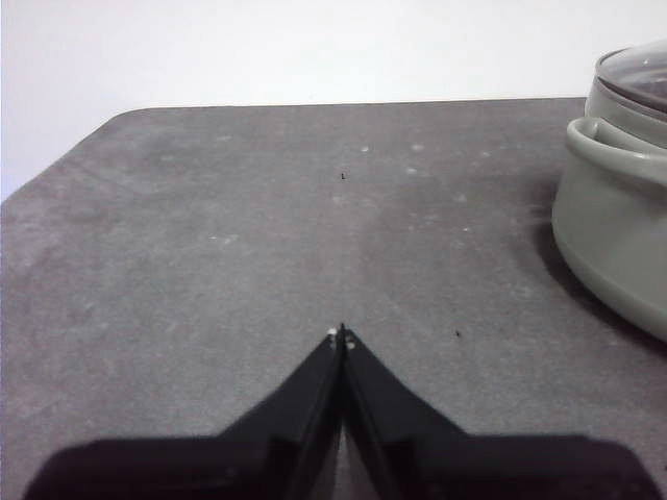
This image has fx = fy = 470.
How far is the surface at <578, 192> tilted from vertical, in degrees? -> 9
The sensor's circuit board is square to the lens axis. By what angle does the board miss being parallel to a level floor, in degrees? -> 57
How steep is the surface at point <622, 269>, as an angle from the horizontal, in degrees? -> 90
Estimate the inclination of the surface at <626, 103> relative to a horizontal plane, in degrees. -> 72
